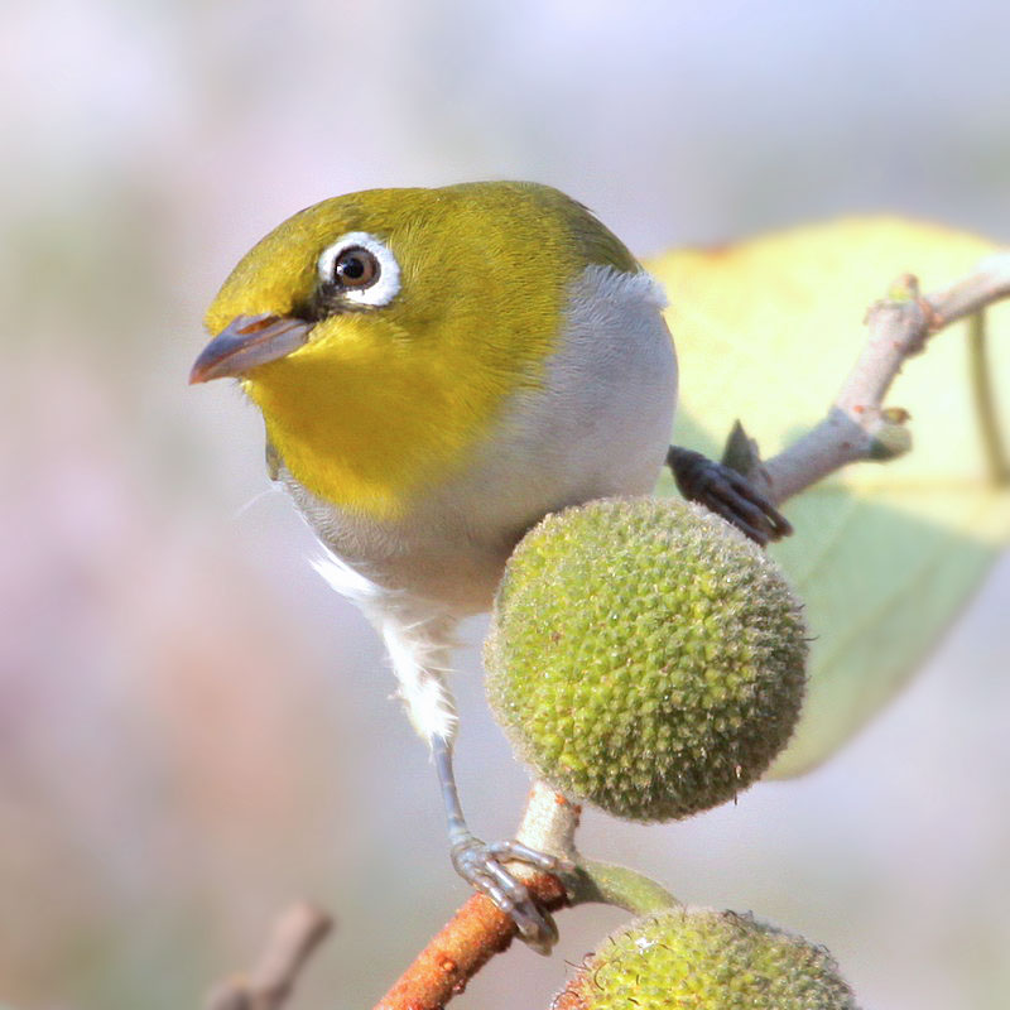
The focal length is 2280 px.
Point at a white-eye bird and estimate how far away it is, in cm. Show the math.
Pixel: (456, 415)
Endpoints: (424, 195), (538, 946)
Apparent size = √((538 - 424)² + (946 - 195)²) = 760 px
Real size ≈ 5.6 cm
Depth = focal length × real size / apparent size = 2280 × 5.6 / 760 = 16.8 cm
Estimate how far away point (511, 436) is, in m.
0.166
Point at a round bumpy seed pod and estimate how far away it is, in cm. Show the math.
Pixel: (644, 655)
Endpoints: (533, 529), (753, 779)
Apparent size = √((753 - 533)² + (779 - 529)²) = 333 px
Real size ≈ 2.1 cm
Depth = focal length × real size / apparent size = 2280 × 2.1 / 333 = 14.4 cm
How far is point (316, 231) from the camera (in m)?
0.162
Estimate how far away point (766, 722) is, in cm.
14.3
